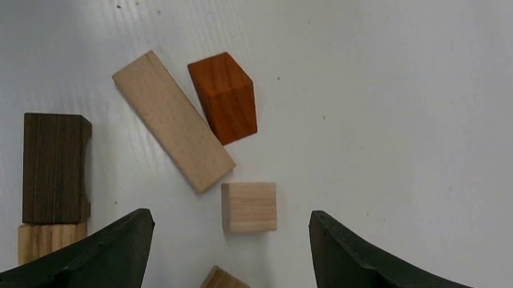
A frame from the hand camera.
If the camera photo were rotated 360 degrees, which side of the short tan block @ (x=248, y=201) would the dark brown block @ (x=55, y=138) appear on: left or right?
Left
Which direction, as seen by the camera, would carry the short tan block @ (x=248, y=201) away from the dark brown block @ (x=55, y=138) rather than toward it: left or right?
Right
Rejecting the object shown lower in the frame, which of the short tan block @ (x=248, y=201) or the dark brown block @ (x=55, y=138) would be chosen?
The dark brown block
